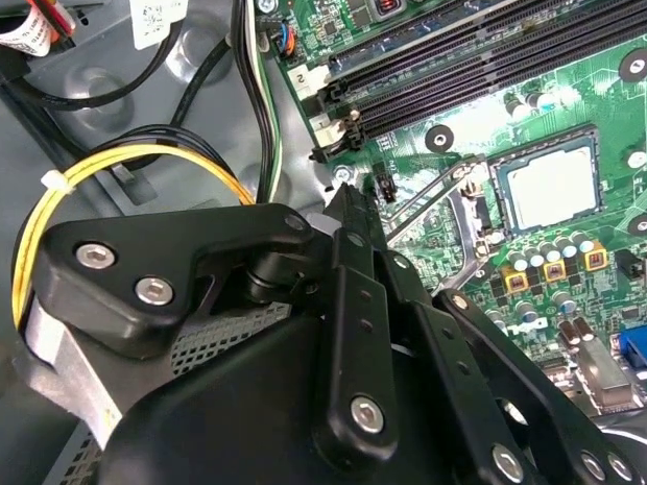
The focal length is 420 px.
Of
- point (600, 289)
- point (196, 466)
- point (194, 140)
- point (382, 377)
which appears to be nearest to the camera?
point (196, 466)

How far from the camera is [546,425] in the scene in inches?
3.43

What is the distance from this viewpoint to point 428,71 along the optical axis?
0.517 feet

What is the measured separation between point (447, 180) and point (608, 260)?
96 mm

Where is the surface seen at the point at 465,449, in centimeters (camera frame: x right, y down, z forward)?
(2.3, 3.3, 6.6)

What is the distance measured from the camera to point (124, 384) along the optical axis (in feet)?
0.216

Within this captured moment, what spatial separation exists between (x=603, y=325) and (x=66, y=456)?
0.254 m

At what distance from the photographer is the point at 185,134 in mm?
137

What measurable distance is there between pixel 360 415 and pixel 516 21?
0.485 ft

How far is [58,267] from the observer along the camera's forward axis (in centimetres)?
6.5

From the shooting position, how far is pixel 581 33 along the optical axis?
0.146 metres

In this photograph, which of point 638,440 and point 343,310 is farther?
point 638,440

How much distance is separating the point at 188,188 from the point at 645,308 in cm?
24.5

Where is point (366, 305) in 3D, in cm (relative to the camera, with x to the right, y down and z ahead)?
(0.9, 1.4, 9.0)

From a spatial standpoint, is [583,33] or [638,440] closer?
[583,33]

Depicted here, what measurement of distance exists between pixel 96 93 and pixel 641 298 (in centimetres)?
28.4

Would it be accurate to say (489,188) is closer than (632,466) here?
No

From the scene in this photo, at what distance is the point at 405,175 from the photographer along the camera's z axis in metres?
0.183

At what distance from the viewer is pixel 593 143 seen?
0.168 meters

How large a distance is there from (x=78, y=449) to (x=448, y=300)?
124 millimetres

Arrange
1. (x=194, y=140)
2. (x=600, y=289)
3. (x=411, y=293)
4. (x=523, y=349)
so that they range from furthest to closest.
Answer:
(x=523, y=349), (x=600, y=289), (x=194, y=140), (x=411, y=293)

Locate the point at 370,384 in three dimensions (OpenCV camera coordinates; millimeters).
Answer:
(8, 24, 69)

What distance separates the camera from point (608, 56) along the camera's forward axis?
0.152 m
